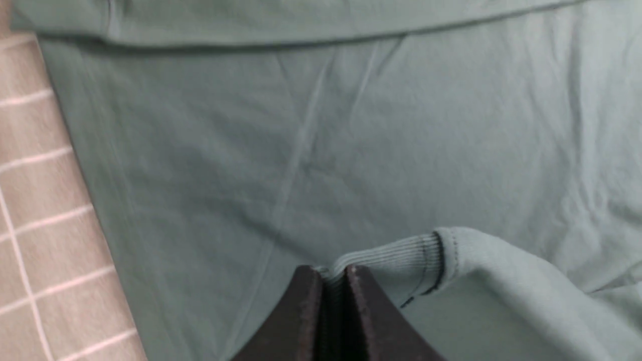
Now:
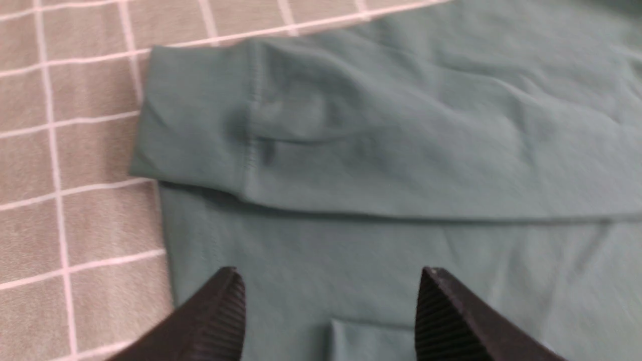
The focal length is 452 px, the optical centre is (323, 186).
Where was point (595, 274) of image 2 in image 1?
[391, 75]
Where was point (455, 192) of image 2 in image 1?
[282, 23]
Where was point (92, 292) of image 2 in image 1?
out of view
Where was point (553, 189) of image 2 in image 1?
[359, 16]
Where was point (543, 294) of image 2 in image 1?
[352, 93]
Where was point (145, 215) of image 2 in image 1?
[31, 63]
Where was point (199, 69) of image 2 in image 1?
out of view
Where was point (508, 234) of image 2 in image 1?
[325, 52]
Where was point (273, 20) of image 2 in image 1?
out of view
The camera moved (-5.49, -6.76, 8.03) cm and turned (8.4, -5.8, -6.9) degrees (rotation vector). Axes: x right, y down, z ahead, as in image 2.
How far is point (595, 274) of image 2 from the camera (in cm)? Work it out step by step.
In image 1: (391, 75)
Lens distortion: small
Corrected for the turn = (391, 75) rotated by (-8.4, 5.8, 6.9) degrees = (445, 153)
Shift in x = 445 - 595 = -150 px
Pixels from centre = 445 - 323 = 122 px
Depth = (focal length · move right - pixels from centre · move ahead) / shift = (452 · (-5.49) - 122 · 8.03) / (-150) = (-2481.48 - 979.66) / (-150) = -3461.14 / (-150) = 23.1 cm
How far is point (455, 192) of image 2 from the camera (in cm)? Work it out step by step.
In image 1: (282, 23)
Lens distortion: small
Corrected for the turn = (282, 23) rotated by (-8.4, 5.8, 6.9) degrees = (344, 94)
Shift in x = 344 - 455 = -111 px
Pixels from centre = 344 - 323 = 21 px
Depth = (focal length · move right - pixels from centre · move ahead) / shift = (452 · (-5.49) - 21 · 8.03) / (-111) = (-2481.48 - 168.63) / (-111) = -2650.11 / (-111) = 23.9 cm
